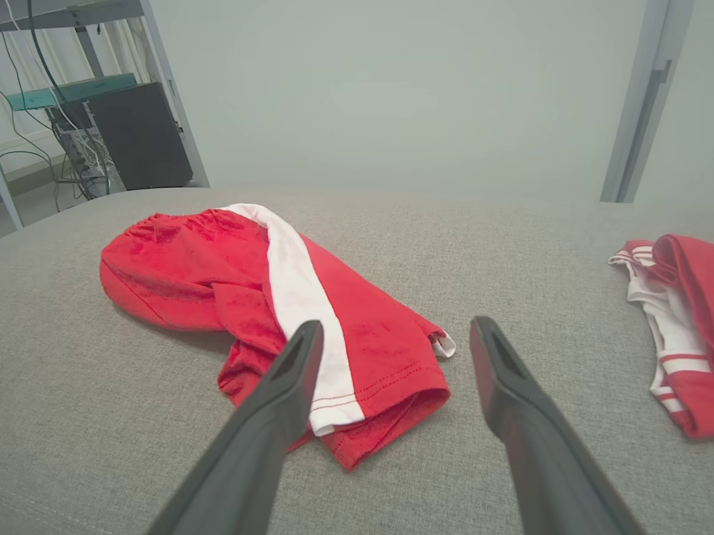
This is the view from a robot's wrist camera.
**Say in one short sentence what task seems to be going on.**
The gripper seems to be handling clothing, perhaps to pick it up or fold it.

**Compute the depth of the spot at pixel (433, 116) in camera coordinates.**
About 761 millimeters.

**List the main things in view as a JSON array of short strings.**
["crumpled garment", "second garment at the right edge", "two gripper fingers", "grey fabric-like surface", "pale wall or panel", "dark box-like object", "cables"]

**In this picture, how far from the camera is the point near (392, 415)?**
About 196 millimeters.

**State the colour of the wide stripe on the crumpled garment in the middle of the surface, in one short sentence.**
The wide stripe is white.

